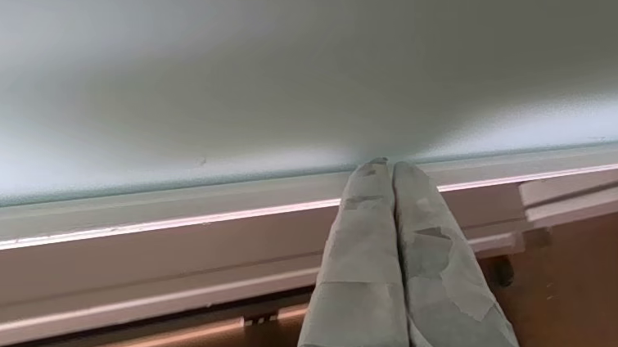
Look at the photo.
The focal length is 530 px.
Along the camera's viewing axis, point (x=534, y=268) is 91 cm out.
Given point (x=550, y=333) and point (x=193, y=291), the farther one from the lens is point (x=550, y=333).
From where the picture was taken, point (x=211, y=269) is about 64 cm away.
A straight line from point (x=192, y=286) to point (x=200, y=283) would be 1 cm long.
The vector from point (x=211, y=269) to point (x=534, y=268) has a length of 58 cm.
The estimated depth of point (x=192, y=286) from the camera is 63 cm.
Taking depth into account, point (x=550, y=333) and point (x=89, y=313) are 73 cm apart.
